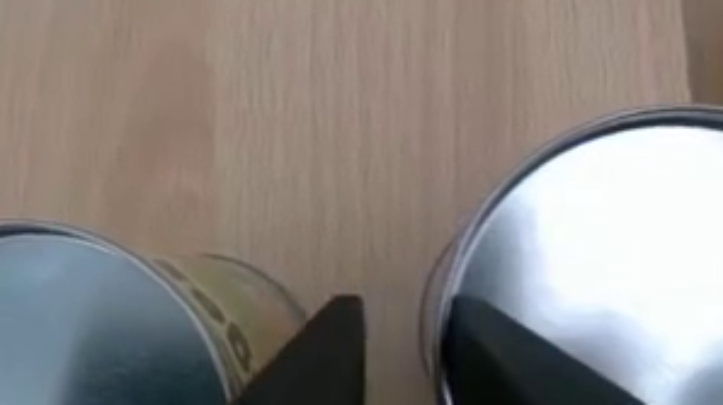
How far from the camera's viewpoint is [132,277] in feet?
0.359

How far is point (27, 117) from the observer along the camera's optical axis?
8.31 inches

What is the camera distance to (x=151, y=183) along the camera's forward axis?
8.14 inches

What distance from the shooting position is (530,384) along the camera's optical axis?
0.075 meters

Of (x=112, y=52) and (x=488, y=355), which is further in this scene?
(x=112, y=52)

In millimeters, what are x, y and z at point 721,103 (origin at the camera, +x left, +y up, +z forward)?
(-111, 31, 244)

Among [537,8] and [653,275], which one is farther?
[537,8]

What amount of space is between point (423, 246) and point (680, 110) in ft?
0.290

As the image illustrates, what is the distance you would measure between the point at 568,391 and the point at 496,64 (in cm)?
14.3

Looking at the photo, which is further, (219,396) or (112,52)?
(112,52)

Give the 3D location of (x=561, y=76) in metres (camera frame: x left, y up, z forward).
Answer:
(-0.052, 0.033, 0.204)

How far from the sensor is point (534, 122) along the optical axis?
0.665ft

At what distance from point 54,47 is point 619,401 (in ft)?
0.617

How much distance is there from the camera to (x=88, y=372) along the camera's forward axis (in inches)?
4.25

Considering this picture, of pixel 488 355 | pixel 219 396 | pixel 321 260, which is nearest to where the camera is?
pixel 488 355

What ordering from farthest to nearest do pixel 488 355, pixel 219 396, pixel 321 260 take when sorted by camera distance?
pixel 321 260, pixel 219 396, pixel 488 355

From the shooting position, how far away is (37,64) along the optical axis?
0.213 meters

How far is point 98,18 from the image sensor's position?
8.40 inches

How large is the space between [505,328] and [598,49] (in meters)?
0.134

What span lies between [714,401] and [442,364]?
4.7 centimetres

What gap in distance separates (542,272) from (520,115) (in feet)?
0.289

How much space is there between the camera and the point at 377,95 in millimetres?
206

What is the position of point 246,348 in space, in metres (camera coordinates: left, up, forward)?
(0.017, -0.022, 0.119)
